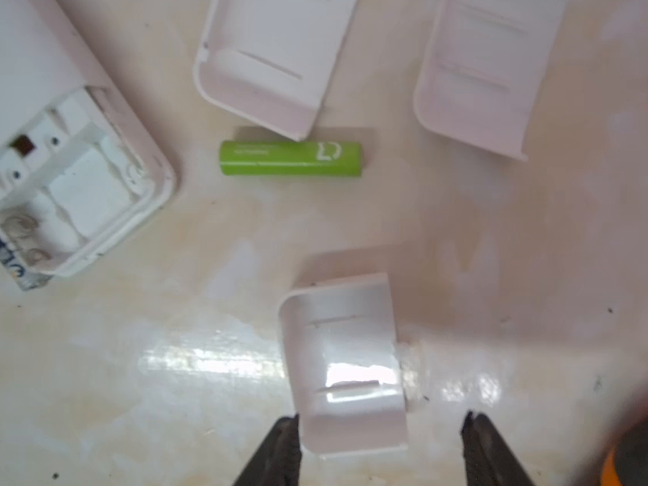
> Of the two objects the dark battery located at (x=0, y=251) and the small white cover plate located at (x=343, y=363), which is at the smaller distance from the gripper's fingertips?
small white cover plate
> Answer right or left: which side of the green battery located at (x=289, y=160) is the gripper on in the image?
right
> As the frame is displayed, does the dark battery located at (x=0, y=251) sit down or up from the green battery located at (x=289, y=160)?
down
